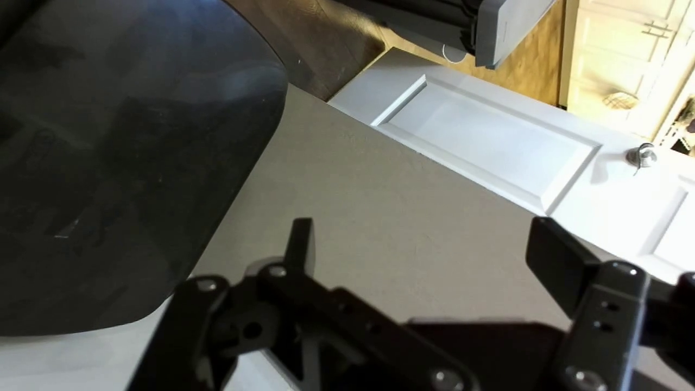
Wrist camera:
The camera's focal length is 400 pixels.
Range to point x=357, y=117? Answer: around 1253 mm
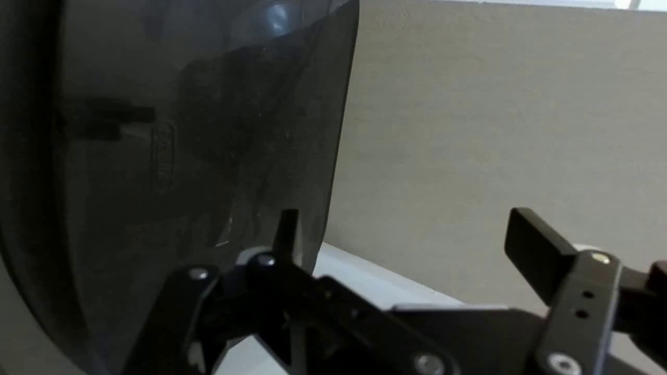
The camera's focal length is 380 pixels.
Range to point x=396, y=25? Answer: around 669 mm
